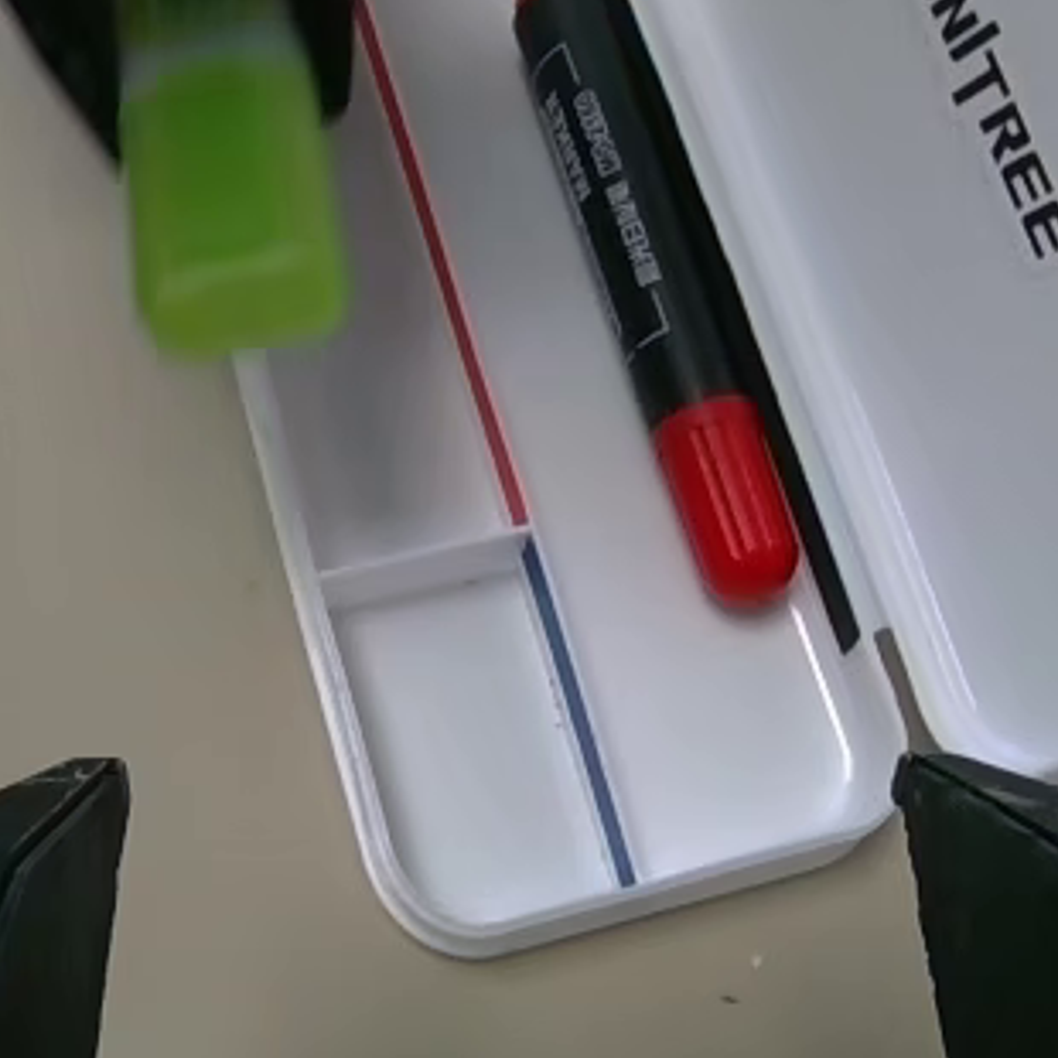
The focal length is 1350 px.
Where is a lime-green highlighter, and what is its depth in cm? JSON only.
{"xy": [220, 131], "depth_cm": 16.1}
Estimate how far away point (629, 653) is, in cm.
21.6
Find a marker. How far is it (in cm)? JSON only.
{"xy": [708, 431], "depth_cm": 21.6}
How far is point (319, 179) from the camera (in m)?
0.164
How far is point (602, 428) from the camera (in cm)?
22.7
